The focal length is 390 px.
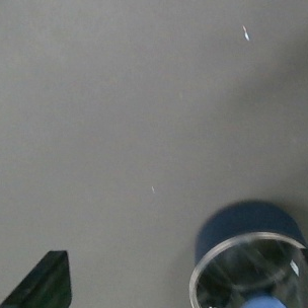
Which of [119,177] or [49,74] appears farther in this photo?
[119,177]

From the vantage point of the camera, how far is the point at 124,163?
537 mm

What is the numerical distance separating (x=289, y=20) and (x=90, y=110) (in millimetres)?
269

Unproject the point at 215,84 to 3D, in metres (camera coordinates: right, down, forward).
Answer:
(0.077, -0.087, 0.482)

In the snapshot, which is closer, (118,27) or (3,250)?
(118,27)

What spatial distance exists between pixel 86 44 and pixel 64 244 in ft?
0.96

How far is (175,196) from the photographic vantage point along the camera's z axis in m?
0.55

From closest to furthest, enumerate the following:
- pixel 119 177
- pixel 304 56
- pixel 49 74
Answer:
1. pixel 304 56
2. pixel 49 74
3. pixel 119 177

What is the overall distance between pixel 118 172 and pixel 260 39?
25.5cm

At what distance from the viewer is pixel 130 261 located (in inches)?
23.69

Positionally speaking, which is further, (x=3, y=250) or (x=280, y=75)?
(x=3, y=250)

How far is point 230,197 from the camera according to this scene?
0.55m

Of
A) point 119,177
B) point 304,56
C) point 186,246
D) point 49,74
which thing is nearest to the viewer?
point 304,56

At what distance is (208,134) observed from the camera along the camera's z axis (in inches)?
20.09

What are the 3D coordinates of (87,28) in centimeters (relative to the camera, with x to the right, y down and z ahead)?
(-7.7, -14.8, 46.8)

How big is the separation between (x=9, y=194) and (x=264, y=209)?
34.8 cm

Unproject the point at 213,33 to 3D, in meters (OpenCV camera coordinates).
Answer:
(0.071, -0.145, 0.457)

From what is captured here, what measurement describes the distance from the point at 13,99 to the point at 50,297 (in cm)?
41.1

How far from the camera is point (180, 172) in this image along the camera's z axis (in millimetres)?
536

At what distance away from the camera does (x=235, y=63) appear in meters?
0.47

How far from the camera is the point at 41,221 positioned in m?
0.58

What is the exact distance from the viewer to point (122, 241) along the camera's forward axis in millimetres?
588

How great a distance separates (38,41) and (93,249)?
0.984 feet
